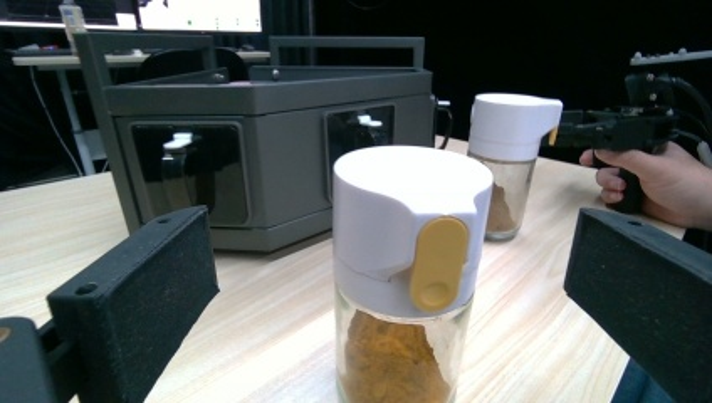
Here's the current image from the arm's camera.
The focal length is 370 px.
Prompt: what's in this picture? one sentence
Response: A gripper's two black jaws sit either side of a white-topped glass jar of brown powder on a light wood table, with a similar jar, a dark grey angular container and a hand holding a black device behind it.

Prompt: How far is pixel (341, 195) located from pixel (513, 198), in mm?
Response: 242 mm

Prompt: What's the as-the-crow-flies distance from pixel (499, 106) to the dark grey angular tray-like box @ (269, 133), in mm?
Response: 184 mm

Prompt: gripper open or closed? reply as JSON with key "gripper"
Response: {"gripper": "open"}

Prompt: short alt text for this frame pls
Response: Spice jars and dark grey rack on table

